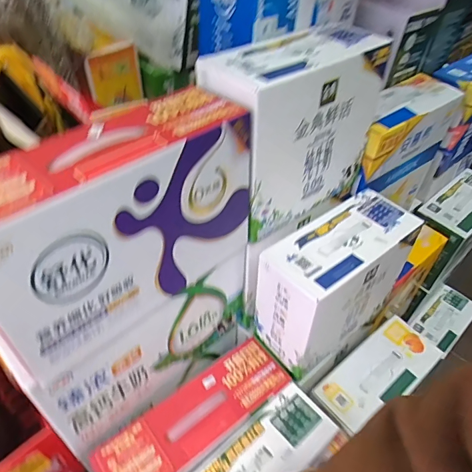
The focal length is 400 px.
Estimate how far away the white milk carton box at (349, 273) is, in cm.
71.6
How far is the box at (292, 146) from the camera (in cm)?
62.3
